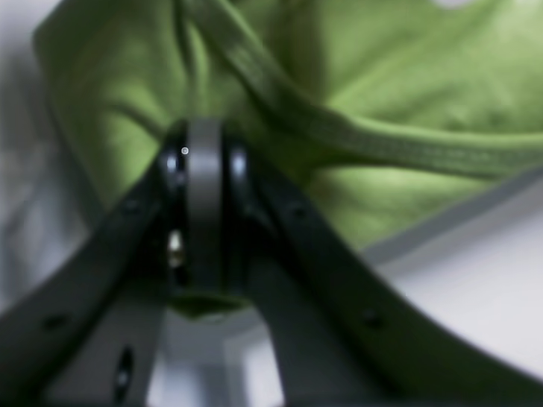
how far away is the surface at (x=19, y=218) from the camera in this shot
0.14 m
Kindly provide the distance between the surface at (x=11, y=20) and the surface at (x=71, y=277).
0.14 m
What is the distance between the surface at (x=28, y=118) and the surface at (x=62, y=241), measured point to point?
0.05 m
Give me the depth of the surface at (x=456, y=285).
0.13 m
